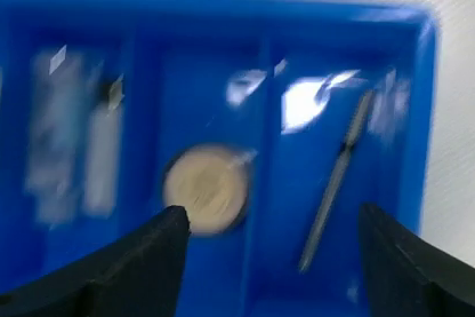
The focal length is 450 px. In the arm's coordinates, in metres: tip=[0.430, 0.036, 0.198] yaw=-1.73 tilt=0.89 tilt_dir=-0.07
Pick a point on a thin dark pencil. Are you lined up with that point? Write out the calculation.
Thin dark pencil: pixel (333, 182)
Going straight down, the gripper lands at: (310, 185)
Offset right in the image ≈ 0.016 m
Offset up in the image ≈ 0.003 m
Image right, in the arm's axes = (cos(yaw), sin(yaw)) = (cos(-1.73), sin(-1.73)) = (-0.159, -0.987)
Image up, in the arm's axes = (-sin(yaw), cos(yaw)) = (0.987, -0.159)
Move = offset right * image right + offset up * image up = 0.016 * (-0.159, -0.987) + 0.003 * (0.987, -0.159) = (0.000, -0.016) m
Goal = tip + move = (0.430, 0.036) + (0.000, -0.016) = (0.430, 0.020) m
Length of the move = sqrt(0.000^2 + (-0.016)^2) = 0.016 m
Lined up (within 0.02 m)? 0.016 < 0.02, so yes
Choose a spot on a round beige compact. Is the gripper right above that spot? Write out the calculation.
Round beige compact: pixel (204, 189)
Going straight down, the gripper lands at: (310, 185)
Offset right in the image ≈ -0.067 m
Offset up in the image ≈ -0.001 m
Image right, in the arm's axes = (cos(yaw), sin(yaw)) = (cos(-1.73), sin(-1.73)) = (-0.159, -0.987)
Image up, in the arm's axes = (-sin(yaw), cos(yaw)) = (0.987, -0.159)
Move = offset right * image right + offset up * image up = -0.067 * (-0.159, -0.987) + (-0.001) * (0.987, -0.159) = (0.010, 0.066) m
Goal = tip + move = (0.430, 0.036) + (0.010, 0.066) = (0.440, 0.102) m
Length of the move = sqrt(0.010^2 + 0.066^2) = 0.067 m
Lined up (within 0.02 m)? 0.067 >= 0.02, so no
